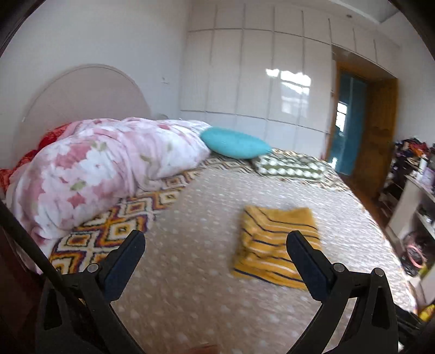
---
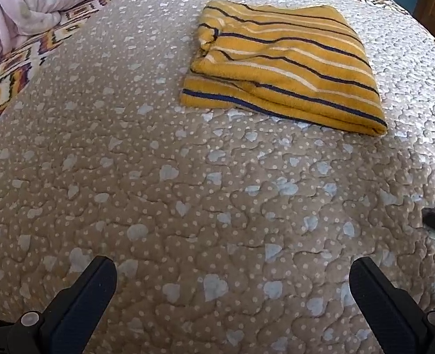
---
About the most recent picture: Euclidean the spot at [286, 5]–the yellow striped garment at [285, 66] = 385 millimeters
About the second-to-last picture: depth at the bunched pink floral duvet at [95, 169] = 406 millimeters
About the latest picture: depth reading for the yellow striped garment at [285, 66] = 257 millimeters
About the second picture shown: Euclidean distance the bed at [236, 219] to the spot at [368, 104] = 189 millimeters
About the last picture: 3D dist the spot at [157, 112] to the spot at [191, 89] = 42 millimeters
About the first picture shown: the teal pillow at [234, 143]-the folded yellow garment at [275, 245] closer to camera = the folded yellow garment
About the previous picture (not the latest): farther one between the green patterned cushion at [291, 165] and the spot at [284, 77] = the spot at [284, 77]
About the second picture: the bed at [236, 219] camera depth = 203 millimeters
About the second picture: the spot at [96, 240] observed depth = 183 millimeters
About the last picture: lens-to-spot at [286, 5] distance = 517 millimeters
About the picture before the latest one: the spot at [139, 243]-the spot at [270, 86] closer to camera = the spot at [139, 243]
